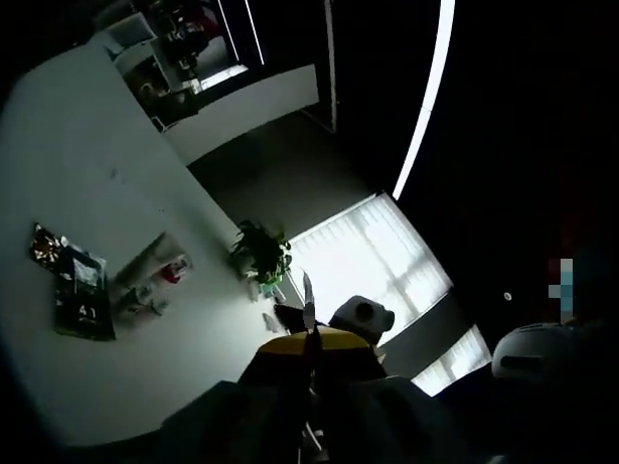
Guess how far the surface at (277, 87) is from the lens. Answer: Around 2.427 meters
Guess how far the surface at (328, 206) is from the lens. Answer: Around 2.947 meters
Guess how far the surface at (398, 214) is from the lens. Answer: Around 2.846 meters
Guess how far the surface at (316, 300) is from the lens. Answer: Around 2.504 meters
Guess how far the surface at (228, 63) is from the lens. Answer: Around 4.845 meters
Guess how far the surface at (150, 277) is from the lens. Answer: Around 0.283 meters
